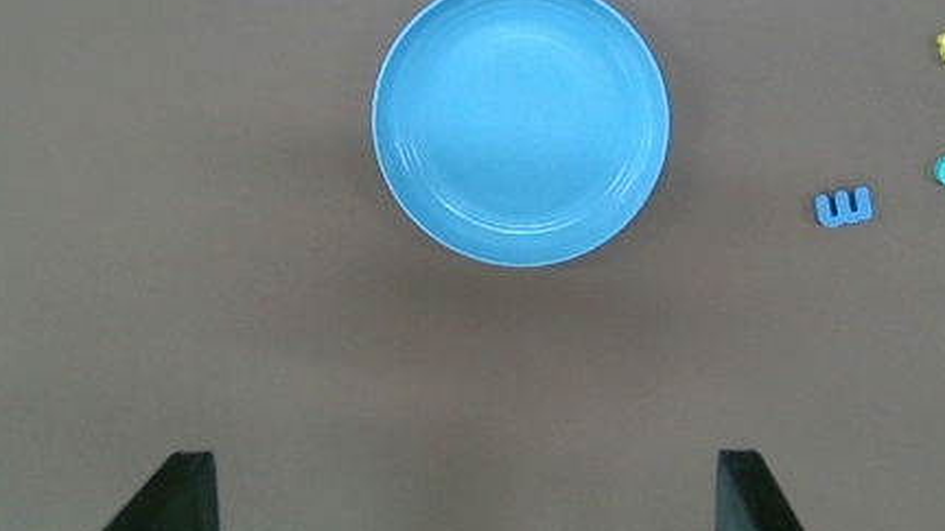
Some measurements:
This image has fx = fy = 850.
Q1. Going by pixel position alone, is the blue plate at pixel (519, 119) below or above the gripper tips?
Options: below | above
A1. above

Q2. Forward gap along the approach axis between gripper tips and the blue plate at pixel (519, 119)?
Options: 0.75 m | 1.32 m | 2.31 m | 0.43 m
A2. 0.43 m

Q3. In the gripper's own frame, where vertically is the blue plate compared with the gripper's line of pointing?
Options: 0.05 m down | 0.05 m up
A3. 0.05 m up

